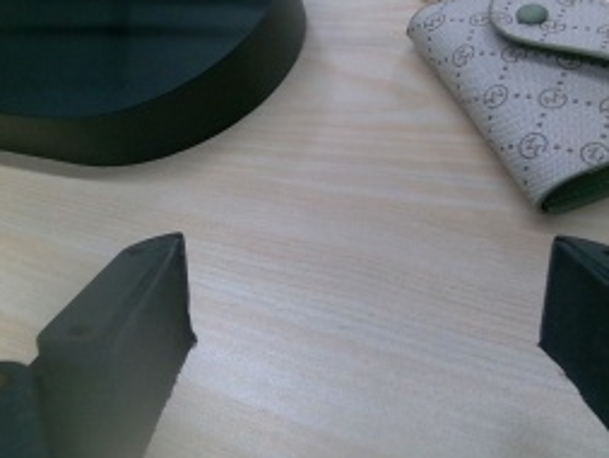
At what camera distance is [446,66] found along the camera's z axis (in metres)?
0.195

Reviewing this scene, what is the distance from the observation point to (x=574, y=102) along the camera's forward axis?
162 mm

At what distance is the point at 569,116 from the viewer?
16.0 centimetres

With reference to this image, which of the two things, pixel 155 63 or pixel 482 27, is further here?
pixel 155 63

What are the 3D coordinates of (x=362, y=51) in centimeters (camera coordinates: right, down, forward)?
(2.6, -7.9, 23.4)

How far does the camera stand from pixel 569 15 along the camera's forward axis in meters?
0.177

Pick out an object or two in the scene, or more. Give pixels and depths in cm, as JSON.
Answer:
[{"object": "grey patterned key pouch", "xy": [583, 78], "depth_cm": 16.5}]

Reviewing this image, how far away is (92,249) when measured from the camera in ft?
0.672

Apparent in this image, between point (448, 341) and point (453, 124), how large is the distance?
0.087 m

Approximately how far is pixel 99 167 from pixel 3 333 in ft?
0.258

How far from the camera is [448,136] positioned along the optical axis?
0.636ft

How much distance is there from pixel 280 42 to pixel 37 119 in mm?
105

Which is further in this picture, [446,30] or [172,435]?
[446,30]

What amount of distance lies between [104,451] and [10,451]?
0.020 metres

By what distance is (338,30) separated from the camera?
247mm

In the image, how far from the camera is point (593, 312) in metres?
0.081

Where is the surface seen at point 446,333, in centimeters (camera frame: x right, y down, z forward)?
(4.2, 3.1, 15.3)
